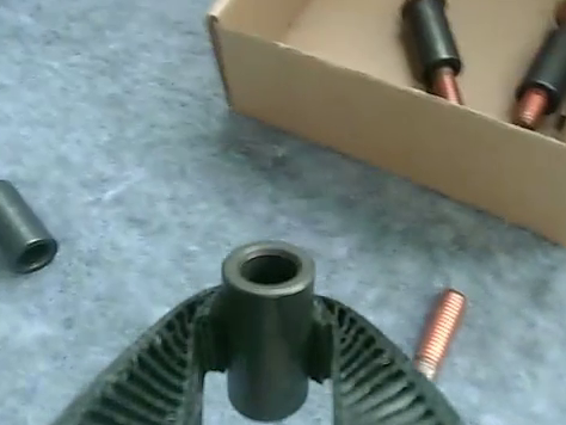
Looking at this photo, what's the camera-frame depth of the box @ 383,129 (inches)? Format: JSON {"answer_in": 7.6}
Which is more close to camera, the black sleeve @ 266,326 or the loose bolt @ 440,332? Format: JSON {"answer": "black sleeve"}
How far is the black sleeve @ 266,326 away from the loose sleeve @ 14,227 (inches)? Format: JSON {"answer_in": 5.1}
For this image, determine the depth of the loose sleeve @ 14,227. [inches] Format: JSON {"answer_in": 7.7}
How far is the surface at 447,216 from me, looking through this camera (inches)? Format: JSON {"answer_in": 8.0}
